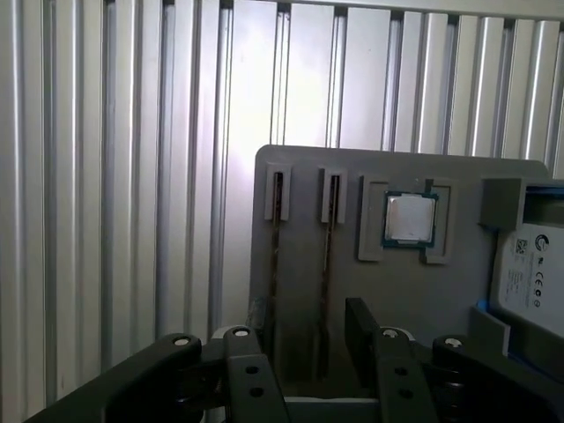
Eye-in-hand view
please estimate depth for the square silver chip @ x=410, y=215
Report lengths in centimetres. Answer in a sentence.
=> The estimated depth of the square silver chip @ x=410, y=215 from the camera is 22.9 cm.
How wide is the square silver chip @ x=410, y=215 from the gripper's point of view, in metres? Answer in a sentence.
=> The real-world width of the square silver chip @ x=410, y=215 is close to 0.032 m.
